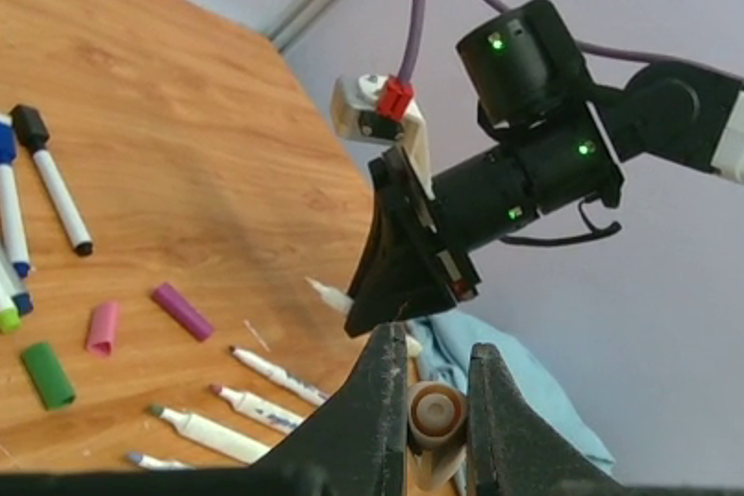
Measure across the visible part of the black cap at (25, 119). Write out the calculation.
True span ~ 2.9 cm
Opposite edges: (18, 104), (38, 148)
Span in pixels = sqrt((38 - 18)**2 + (148 - 104)**2) = 48 px
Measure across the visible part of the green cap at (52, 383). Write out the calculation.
True span ~ 3.2 cm
Opposite edges: (33, 345), (64, 406)
Span in pixels = sqrt((64 - 33)**2 + (406 - 345)**2) = 68 px
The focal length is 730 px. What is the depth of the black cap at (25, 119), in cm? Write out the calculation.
Depth = focal length * true span / span in pixels = 730 * 2.9 / 48 = 44.1 cm
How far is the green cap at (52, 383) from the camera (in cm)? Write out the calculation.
Depth = focal length * true span / span in pixels = 730 * 3.2 / 68 = 34.4 cm
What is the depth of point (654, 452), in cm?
83.3
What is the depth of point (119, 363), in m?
0.372
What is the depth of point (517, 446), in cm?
8.8
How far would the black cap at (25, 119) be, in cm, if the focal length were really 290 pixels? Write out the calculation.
Depth = focal length * true span / span in pixels = 290 * 2.9 / 48 = 17.5 cm
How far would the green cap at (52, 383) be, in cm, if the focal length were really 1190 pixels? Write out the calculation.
Depth = focal length * true span / span in pixels = 1190 * 3.2 / 68 = 56.0 cm
